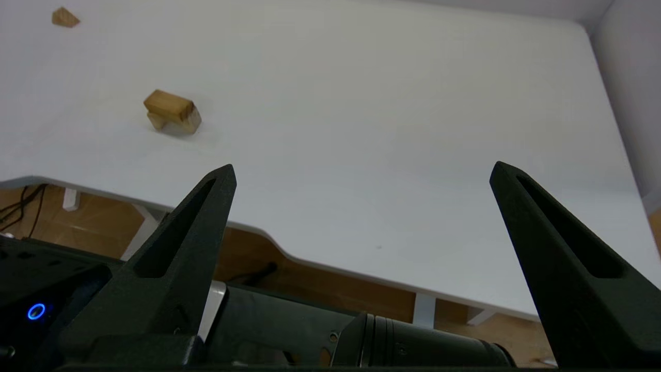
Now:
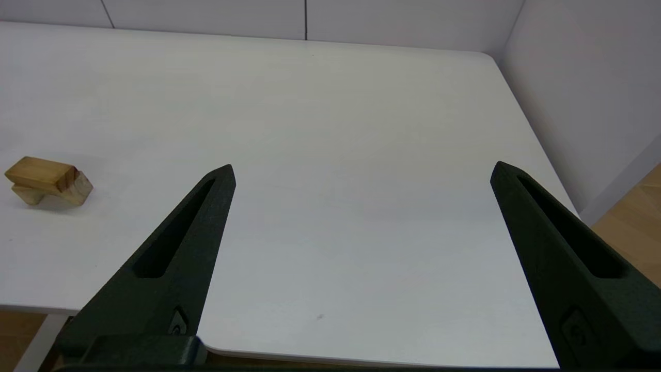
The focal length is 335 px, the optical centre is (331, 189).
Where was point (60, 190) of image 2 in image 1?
[181, 119]
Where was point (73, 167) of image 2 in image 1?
[191, 102]
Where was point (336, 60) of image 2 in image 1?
[416, 21]
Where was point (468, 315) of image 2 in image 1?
[502, 263]
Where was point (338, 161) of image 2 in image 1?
[406, 119]
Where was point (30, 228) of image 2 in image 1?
[159, 147]
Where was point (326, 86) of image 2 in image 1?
[402, 47]
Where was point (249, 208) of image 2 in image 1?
[325, 151]
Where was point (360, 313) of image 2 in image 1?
[409, 247]
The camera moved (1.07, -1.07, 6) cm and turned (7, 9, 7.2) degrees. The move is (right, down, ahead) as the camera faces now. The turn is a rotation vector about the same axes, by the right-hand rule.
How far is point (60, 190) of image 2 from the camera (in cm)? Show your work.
Match in image 1: (181, 119)
Lens distortion: small
Corrected for the turn = (181, 119) rotated by (-7, -9, -7.2) degrees = (110, 181)
Parallax in x = 110 - 60 = 50 px
Pixels from centre = 110 - 331 = -221 px
Depth = (focal length * move right - pixels from centre * move ahead) / parallax = (335 * 1.07 - (-221) * 6) / 50 = (358.45 - (-1326)) / 50 = 1684.45 / 50 = 33.7 cm
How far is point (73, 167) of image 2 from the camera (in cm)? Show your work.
Match in image 1: (191, 102)
Lens distortion: small
Corrected for the turn = (191, 102) rotated by (-7, -9, -7.2) degrees = (120, 162)
Parallax in x = 120 - 73 = 47 px
Pixels from centre = 120 - 331 = -211 px
Depth = (focal length * move right - pixels from centre * move ahead) / parallax = (335 * 1.07 - (-211) * 6) / 47 = (358.45 - (-1266)) / 47 = 1624.45 / 47 = 34.6 cm
